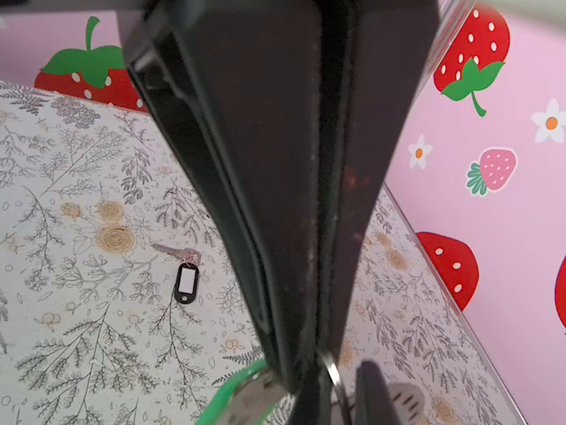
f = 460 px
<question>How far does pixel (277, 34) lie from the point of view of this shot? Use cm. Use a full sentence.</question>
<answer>From the viewpoint of this photo, pixel (277, 34) is 7 centimetres away.</answer>
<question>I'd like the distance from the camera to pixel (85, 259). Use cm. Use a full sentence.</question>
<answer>From the lens, pixel (85, 259) is about 50 centimetres away.</answer>
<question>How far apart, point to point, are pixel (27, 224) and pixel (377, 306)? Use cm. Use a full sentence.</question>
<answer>The actual distance between pixel (27, 224) and pixel (377, 306) is close to 41 centimetres.</answer>
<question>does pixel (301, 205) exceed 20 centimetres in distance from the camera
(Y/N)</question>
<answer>N.</answer>
